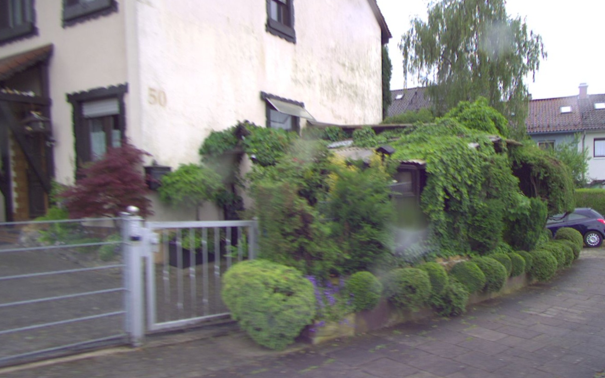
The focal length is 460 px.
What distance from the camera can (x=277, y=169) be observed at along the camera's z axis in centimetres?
681

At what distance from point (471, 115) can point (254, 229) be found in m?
7.16

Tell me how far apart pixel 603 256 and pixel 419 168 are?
9080 millimetres

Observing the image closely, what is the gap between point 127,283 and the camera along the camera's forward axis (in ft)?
21.5

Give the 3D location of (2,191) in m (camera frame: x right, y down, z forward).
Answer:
(-6.02, 0.05, 9.83)

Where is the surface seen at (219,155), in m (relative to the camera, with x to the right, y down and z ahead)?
(-1.47, -0.58, 8.34)

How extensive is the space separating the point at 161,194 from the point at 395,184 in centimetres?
365

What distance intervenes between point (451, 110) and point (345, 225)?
7341mm

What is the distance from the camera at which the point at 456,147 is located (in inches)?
263

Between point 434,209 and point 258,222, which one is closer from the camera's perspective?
point 258,222

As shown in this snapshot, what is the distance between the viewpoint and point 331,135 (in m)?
10.7

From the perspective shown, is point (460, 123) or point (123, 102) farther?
point (460, 123)

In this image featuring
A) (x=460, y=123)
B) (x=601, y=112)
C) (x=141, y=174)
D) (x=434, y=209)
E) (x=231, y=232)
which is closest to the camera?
(x=231, y=232)

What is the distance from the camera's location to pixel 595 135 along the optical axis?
2896cm

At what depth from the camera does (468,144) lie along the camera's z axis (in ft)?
22.5

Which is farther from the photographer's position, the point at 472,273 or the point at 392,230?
the point at 472,273

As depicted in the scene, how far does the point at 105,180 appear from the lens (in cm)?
690

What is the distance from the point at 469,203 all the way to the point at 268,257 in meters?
3.75

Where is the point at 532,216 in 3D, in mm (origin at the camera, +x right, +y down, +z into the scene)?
(4216, 479, 8027)

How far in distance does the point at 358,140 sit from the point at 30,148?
6.65m

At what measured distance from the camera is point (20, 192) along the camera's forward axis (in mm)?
9811

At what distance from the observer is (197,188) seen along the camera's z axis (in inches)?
282

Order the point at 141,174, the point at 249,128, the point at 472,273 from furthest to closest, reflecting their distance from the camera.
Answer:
1. the point at 249,128
2. the point at 141,174
3. the point at 472,273
